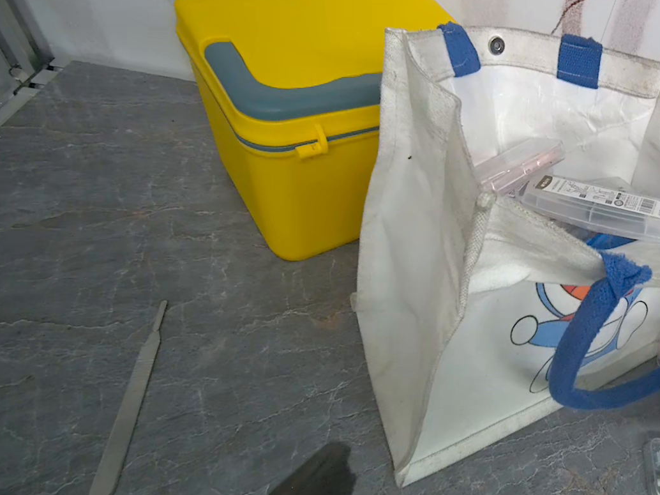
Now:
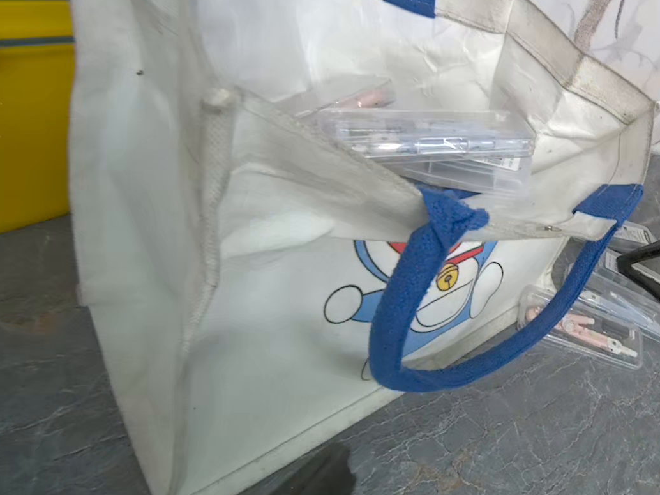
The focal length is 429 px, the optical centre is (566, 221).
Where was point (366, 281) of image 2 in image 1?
[541, 314]
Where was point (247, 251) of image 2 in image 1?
[476, 291]
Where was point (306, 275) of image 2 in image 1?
[502, 305]
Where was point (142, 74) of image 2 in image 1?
[410, 158]
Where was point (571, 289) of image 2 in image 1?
out of view
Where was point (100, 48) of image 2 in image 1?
[391, 143]
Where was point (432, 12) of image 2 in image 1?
[595, 84]
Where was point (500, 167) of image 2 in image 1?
[650, 216]
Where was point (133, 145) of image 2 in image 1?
[400, 205]
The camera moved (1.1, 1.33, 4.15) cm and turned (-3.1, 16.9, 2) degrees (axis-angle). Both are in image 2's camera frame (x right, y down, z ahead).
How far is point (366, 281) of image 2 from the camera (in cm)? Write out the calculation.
Same point in image 1: (541, 314)
Lens distortion: small
Without the rotation = (541, 314) rotated by (3.1, -16.9, -2) degrees = (412, 298)
Disparity in x = 412 - 366 = 46 px
Pixels from centre = 412 - 566 = -154 px
Depth = (focal length * move right - pixels from centre * move ahead) / disparity = (429 * 1.1 - (-154) * 4.15) / 46 = (471.9 - (-639.1)) / 46 = 1111 / 46 = 24.2 cm
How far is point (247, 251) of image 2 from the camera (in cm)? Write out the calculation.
Same point in image 1: (476, 291)
Lens distortion: small
Without the rotation = (476, 291) rotated by (3.1, -16.9, -2) degrees = (335, 280)
Disparity in x = 335 - 247 = 88 px
Pixels from centre = 335 - 566 = -231 px
Depth = (focal length * move right - pixels from centre * move ahead) / disparity = (429 * 1.1 - (-231) * 4.15) / 88 = (471.9 - (-958.65)) / 88 = 1430.55 / 88 = 16.3 cm
